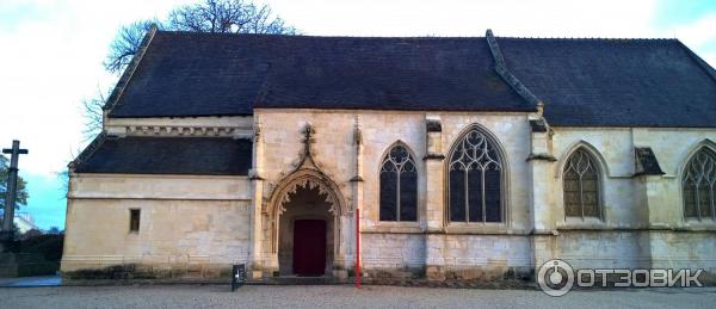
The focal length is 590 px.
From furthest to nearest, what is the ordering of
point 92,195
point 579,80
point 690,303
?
point 579,80
point 92,195
point 690,303

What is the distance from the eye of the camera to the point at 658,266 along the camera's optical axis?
20734mm

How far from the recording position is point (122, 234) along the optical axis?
2008cm

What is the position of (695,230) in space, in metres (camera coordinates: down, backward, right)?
(2.80, -21.55, 12.37)

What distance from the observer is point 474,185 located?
2122 centimetres

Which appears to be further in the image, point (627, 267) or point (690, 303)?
point (627, 267)

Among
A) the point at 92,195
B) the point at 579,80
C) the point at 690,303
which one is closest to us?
the point at 690,303

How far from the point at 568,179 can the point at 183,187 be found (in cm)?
1418

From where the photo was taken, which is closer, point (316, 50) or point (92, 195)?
point (92, 195)

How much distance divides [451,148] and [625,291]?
24.1 feet

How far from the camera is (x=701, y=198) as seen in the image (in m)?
22.4

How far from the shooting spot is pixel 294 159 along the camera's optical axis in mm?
20734

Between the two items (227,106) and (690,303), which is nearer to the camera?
(690,303)

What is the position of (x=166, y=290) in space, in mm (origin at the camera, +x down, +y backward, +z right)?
(3967, -17125, -5585)

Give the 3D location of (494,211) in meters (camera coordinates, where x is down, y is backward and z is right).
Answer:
(2.05, -21.06, 4.90)

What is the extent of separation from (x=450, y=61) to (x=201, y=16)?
17.0m

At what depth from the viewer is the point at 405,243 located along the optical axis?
2042 cm

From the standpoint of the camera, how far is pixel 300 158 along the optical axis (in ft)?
68.0

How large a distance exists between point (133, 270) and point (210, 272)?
2590mm

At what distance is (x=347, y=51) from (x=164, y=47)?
27.9 feet

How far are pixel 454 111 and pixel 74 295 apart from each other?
1352 cm

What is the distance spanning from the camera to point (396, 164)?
2119 cm

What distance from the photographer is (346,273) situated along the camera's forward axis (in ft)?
65.6
